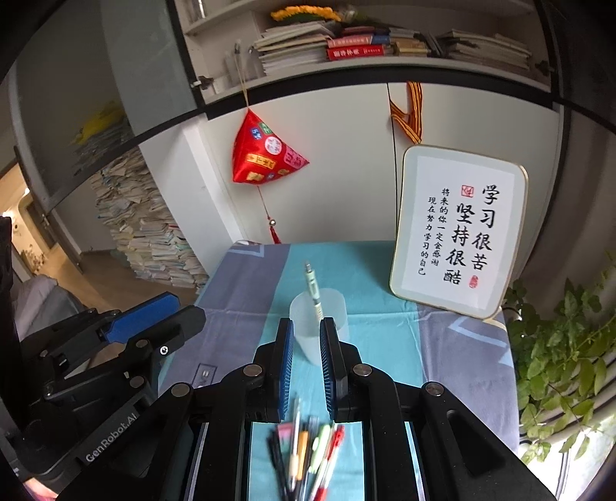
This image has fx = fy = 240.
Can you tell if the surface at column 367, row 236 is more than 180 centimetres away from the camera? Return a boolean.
false
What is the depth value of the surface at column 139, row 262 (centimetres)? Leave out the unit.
133.5
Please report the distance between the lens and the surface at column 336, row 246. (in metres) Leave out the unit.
0.500
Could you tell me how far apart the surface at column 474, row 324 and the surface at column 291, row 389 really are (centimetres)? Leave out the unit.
29.8
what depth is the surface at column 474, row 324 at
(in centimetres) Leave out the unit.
29.6
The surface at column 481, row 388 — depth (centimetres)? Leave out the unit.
22.5
